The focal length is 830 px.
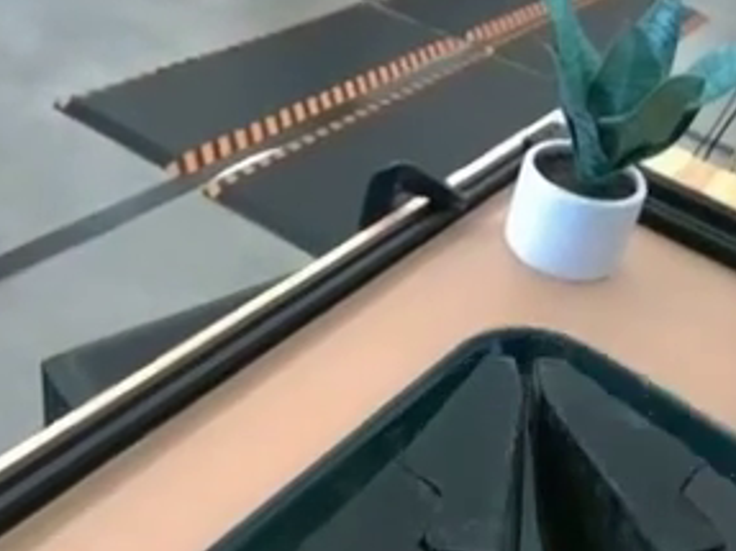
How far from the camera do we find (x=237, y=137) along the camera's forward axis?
2.55m

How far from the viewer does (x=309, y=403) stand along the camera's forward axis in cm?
52.3

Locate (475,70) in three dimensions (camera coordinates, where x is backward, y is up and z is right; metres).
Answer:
(-3.115, 0.781, 0.415)

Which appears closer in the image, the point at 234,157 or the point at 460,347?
the point at 460,347

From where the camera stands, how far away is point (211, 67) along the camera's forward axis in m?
2.88

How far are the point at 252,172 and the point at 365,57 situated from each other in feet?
3.05

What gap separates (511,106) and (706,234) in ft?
7.54

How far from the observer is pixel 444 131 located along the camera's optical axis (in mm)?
2716

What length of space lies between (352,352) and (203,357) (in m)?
0.10

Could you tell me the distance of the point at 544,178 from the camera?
25.76 inches

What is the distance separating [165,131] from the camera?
8.288ft

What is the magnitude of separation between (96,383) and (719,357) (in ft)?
2.33

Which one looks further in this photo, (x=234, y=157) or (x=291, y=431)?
(x=234, y=157)

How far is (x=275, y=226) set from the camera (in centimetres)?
221.0

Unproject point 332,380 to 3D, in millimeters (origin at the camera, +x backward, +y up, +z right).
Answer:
(-538, -67, -21)

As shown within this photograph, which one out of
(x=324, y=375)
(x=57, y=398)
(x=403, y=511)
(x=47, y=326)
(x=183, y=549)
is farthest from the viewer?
(x=47, y=326)

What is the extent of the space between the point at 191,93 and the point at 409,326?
2311mm

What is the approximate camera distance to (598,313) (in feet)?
2.04

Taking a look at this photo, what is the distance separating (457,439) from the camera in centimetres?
7.9

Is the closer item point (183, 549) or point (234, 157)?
point (183, 549)

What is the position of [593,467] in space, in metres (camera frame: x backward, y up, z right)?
(-0.073, -0.017, 0.020)

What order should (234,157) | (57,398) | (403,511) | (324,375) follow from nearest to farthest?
1. (403,511)
2. (324,375)
3. (57,398)
4. (234,157)

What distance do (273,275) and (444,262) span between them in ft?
4.76
